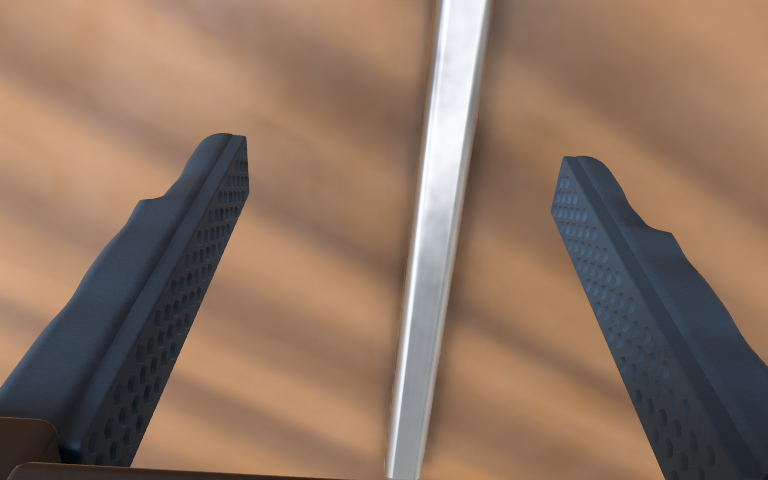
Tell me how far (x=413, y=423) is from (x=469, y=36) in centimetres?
14.7

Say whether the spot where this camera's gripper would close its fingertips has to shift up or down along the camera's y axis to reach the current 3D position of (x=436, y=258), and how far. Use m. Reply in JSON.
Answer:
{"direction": "down", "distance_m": 0.023}

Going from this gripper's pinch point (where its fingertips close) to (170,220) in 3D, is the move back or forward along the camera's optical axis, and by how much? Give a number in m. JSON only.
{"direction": "back", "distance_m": 0.045}

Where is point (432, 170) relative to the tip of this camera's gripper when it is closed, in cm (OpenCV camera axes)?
(0.9, -0.3, 2.0)

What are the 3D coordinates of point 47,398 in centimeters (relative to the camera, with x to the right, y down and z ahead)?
(-4.3, 2.0, 8.2)

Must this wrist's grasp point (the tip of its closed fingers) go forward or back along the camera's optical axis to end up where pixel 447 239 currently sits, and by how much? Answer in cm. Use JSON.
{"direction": "forward", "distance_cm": 3.3}

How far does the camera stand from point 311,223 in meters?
0.209

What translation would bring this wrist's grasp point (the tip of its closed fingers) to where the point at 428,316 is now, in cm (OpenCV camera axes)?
(1.0, 4.3, 4.9)

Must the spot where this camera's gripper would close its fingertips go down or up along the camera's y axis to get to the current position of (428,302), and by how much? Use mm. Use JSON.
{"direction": "down", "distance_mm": 38}

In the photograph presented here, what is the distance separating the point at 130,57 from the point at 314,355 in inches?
4.78

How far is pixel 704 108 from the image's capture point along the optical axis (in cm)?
18.6

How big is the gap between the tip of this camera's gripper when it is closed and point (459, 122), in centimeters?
2.6

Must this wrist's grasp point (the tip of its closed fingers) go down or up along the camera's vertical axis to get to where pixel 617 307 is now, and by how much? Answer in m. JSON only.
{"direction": "down", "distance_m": 0.030}

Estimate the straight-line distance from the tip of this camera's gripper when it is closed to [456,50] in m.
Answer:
0.036

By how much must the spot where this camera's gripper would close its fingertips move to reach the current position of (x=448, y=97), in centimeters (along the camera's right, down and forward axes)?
(1.3, -2.2, 0.8)

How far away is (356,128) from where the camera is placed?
0.191 meters

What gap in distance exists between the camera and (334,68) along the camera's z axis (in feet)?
0.597

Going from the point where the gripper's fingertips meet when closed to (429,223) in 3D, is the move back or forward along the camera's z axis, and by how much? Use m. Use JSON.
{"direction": "forward", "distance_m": 0.030}

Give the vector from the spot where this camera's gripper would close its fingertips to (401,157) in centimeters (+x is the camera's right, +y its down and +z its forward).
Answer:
(0.0, -0.8, 2.9)

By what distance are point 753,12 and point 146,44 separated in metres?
0.167
